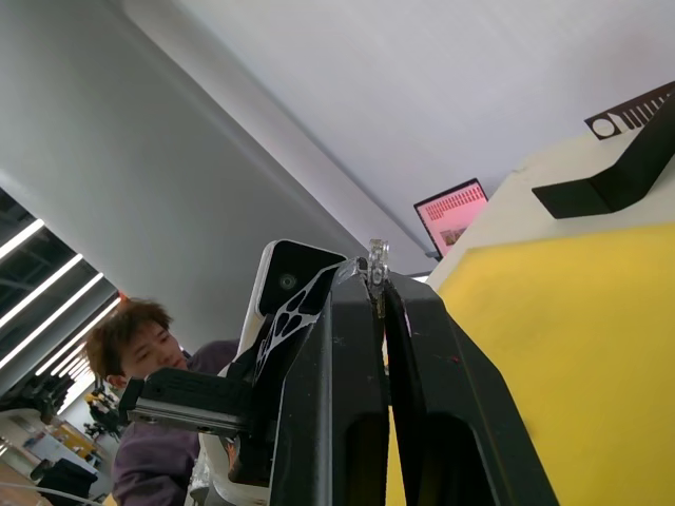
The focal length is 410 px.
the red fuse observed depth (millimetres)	Not in frame.
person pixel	<137, 336>
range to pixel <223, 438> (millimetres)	149
